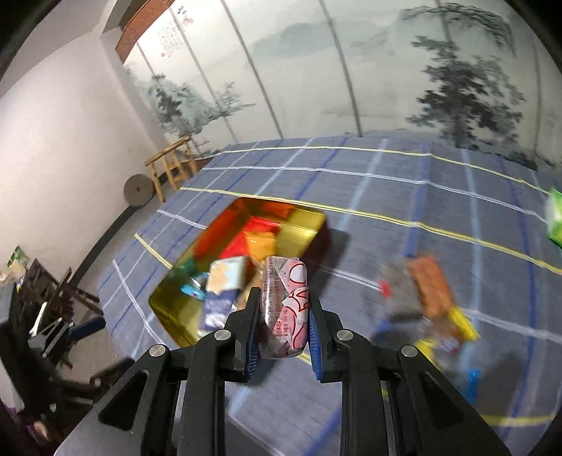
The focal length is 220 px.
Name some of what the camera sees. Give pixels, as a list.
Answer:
- green packet (555, 221)

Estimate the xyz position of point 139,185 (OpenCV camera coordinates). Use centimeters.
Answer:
(-202.7, -75.0, 253.0)

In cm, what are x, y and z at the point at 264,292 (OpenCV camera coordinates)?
(-0.8, 2.6, 10.1)

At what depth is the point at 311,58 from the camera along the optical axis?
0.752m

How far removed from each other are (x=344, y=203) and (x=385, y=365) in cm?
30.7

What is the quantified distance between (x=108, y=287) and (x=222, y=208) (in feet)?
1.253

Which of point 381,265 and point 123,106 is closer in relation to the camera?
point 381,265

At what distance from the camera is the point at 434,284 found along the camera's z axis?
184 mm

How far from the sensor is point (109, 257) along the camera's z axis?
6.672 feet

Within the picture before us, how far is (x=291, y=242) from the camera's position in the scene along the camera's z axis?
32.0 cm

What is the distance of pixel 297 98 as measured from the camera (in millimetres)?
977

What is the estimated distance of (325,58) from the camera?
2.362 feet

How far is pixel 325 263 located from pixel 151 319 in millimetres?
298

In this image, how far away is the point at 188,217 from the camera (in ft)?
1.604

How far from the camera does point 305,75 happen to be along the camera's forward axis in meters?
0.847

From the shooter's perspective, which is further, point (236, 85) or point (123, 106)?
point (123, 106)

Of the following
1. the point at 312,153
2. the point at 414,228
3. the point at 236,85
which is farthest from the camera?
the point at 236,85

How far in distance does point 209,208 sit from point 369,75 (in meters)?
0.873
